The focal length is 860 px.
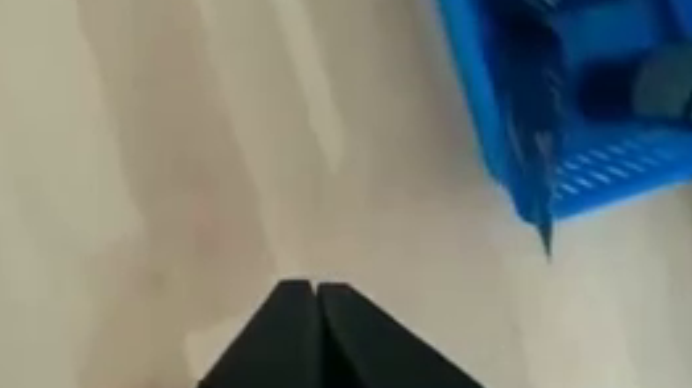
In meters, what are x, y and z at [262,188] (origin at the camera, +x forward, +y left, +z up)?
(0.365, 0.037, 0.002)

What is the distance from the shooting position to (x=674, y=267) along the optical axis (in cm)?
40.4

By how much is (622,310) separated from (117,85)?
9.57 inches

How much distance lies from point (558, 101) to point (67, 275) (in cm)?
21.6

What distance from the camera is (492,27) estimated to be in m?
0.369

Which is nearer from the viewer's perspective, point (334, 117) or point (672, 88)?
point (672, 88)

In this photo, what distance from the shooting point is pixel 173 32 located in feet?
1.161

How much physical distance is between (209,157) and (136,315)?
74 mm

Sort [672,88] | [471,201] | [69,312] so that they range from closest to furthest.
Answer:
[672,88] → [69,312] → [471,201]

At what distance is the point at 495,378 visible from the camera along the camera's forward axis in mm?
390

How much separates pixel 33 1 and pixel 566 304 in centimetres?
26.6

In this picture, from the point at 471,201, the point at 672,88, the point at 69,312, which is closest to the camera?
the point at 672,88

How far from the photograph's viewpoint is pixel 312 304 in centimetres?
9.8

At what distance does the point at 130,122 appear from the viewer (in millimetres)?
352

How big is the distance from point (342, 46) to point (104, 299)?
0.148m

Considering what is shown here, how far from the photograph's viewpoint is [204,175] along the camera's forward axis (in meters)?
0.360

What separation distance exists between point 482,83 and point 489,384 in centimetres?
14.2

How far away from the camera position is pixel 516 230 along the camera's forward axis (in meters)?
0.389

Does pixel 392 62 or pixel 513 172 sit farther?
pixel 392 62

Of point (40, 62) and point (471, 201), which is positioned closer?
point (40, 62)

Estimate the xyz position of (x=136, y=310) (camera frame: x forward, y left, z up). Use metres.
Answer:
(0.357, 0.090, -0.049)

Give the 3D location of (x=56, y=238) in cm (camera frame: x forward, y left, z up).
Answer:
(34.8, 12.2, -1.9)

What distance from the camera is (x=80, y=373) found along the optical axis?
0.353 metres
